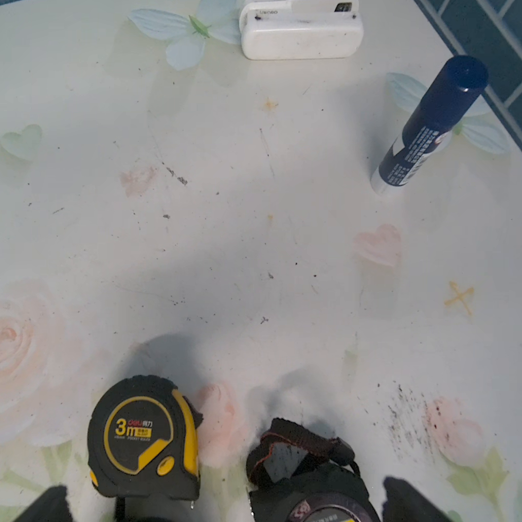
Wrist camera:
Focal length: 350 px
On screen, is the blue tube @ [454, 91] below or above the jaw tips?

above

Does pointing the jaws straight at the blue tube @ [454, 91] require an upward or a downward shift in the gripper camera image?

up

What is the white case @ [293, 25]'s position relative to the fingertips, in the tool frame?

right 6.1 centimetres, then up 15.2 centimetres, then forward 30.3 centimetres

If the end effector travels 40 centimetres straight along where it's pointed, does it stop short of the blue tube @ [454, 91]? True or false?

false

